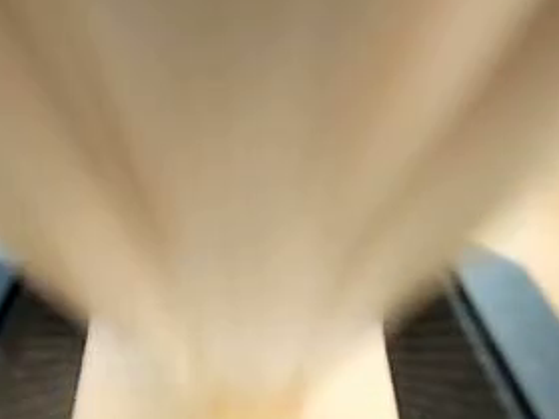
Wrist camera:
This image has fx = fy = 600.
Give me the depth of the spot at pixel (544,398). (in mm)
~59 mm
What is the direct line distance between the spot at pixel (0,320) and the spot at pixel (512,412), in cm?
~5.1 cm
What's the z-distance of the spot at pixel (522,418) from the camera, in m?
~0.059 m
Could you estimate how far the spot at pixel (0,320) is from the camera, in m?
~0.059 m
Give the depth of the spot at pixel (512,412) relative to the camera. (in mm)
~59 mm
